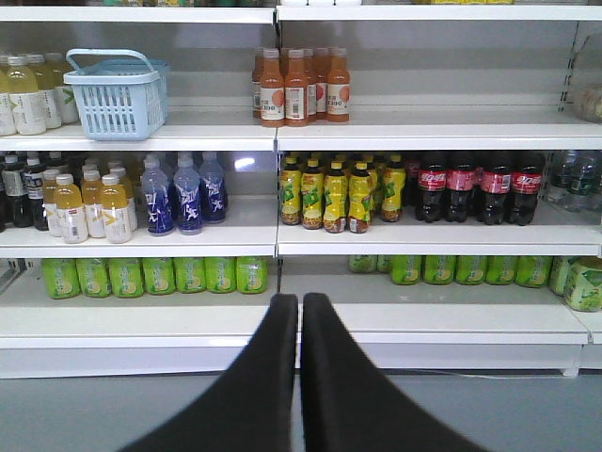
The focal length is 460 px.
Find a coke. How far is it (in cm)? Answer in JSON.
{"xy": [431, 174], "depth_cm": 135.0}
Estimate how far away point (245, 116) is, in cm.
139.4
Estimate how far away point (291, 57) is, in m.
1.22
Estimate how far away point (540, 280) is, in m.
1.51
